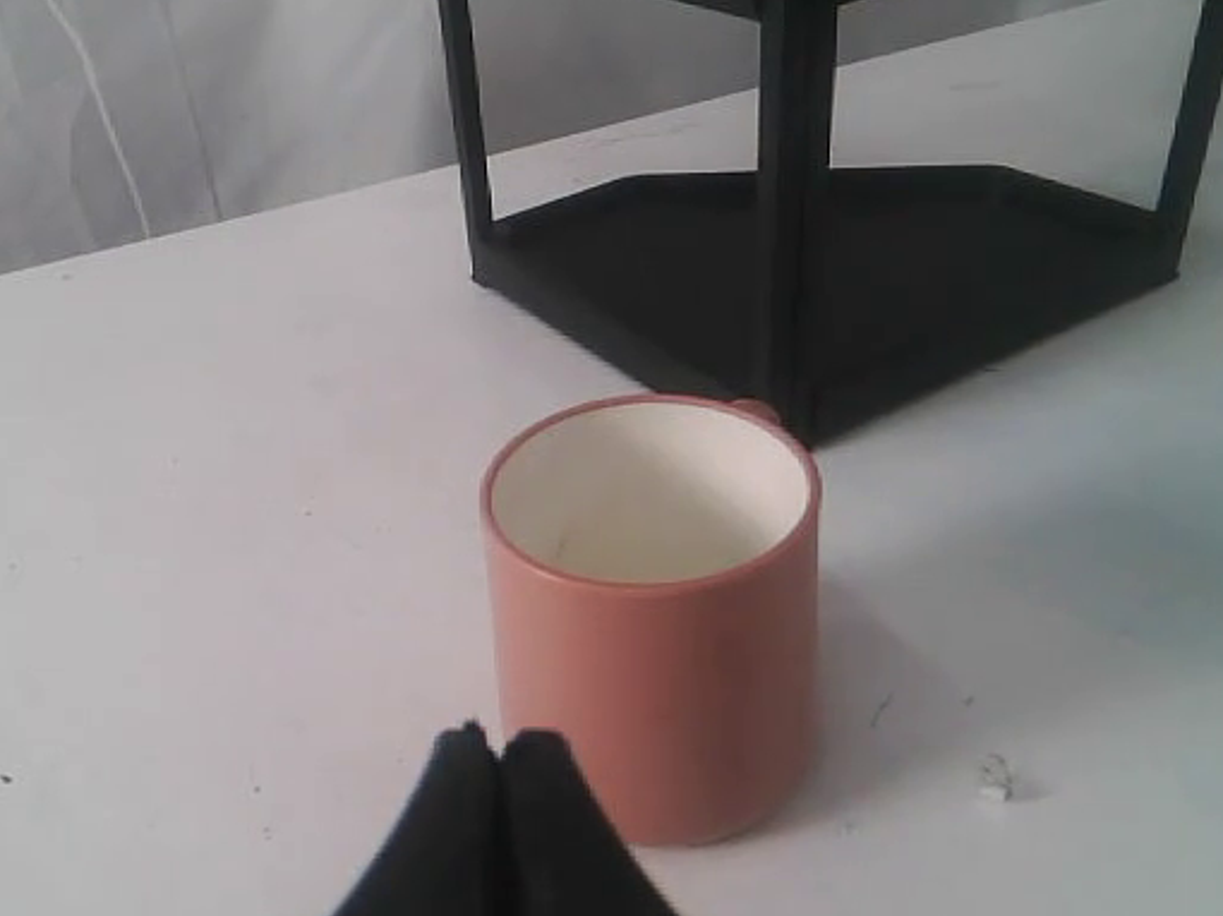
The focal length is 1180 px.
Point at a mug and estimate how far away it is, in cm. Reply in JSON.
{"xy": [648, 519], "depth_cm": 32.7}
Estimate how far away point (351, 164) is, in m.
0.81
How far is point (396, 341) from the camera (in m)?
0.56
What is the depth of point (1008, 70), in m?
0.78
